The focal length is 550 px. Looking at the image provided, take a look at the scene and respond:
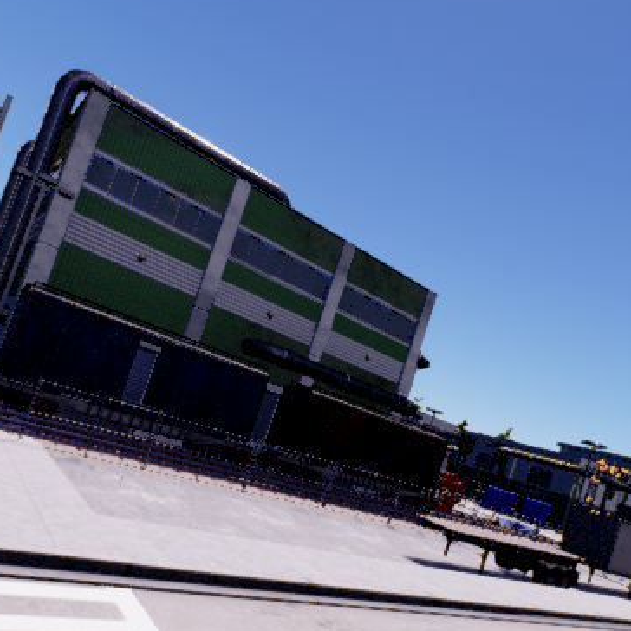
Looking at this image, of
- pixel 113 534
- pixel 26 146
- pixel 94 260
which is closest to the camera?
pixel 113 534

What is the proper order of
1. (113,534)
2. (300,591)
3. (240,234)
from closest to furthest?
(113,534)
(300,591)
(240,234)

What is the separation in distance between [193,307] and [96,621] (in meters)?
23.7

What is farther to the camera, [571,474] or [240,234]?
[571,474]

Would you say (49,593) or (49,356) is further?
(49,356)

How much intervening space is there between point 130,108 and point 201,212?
19.3ft

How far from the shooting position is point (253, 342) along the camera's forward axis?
3156 centimetres

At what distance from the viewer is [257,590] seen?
1022 cm

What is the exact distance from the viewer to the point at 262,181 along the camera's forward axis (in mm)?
33483

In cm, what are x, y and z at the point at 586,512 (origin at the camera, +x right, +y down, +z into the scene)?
(1431, 1045, 2830)

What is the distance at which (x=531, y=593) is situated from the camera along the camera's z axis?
1816cm

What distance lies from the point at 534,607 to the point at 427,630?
6547mm

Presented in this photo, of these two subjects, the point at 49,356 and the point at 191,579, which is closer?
the point at 191,579

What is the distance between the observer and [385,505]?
105 feet

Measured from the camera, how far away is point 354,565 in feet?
46.0

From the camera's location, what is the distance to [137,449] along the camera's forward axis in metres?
21.9

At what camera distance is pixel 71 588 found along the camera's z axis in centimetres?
788

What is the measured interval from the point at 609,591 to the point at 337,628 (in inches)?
1046

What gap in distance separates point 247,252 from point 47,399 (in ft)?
47.0

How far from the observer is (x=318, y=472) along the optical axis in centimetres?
2906

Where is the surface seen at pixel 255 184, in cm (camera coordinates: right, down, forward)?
(-348, -732, 3329)

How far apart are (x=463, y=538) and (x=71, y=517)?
15.4 metres

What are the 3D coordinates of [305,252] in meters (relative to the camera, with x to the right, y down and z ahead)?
(-0.60, -3.62, 34.39)
